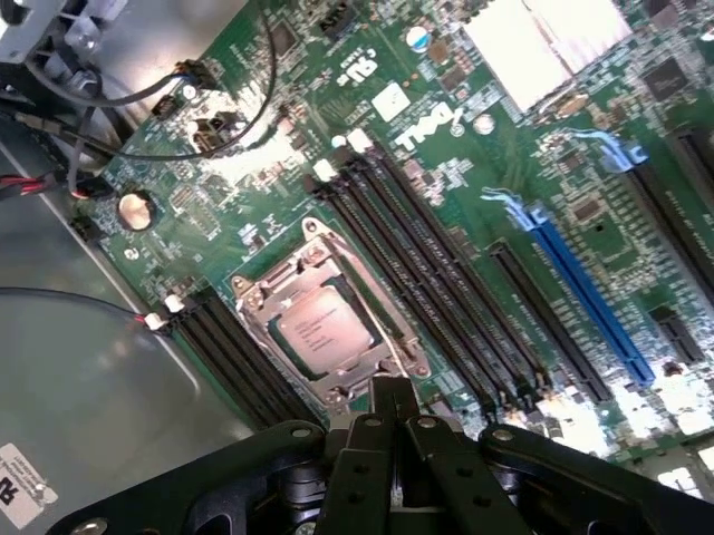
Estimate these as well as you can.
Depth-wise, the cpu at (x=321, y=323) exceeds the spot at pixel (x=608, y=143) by 6.6 cm.
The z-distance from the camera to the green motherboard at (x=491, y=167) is 19.3 cm.
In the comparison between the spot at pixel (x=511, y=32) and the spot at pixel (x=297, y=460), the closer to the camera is the spot at pixel (x=297, y=460).
